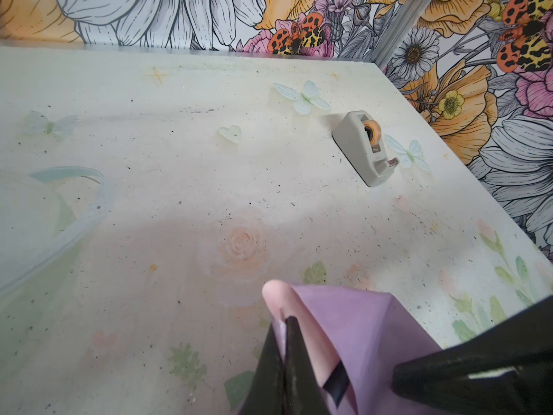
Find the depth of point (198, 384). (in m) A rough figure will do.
0.20
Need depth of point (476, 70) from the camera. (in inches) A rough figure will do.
21
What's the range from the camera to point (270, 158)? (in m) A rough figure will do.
0.34
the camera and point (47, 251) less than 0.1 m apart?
No.
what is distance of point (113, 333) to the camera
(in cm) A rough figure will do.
19
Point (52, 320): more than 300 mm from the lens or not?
No.
